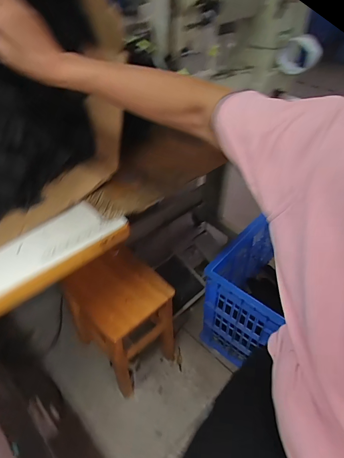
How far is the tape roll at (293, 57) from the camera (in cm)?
82.7
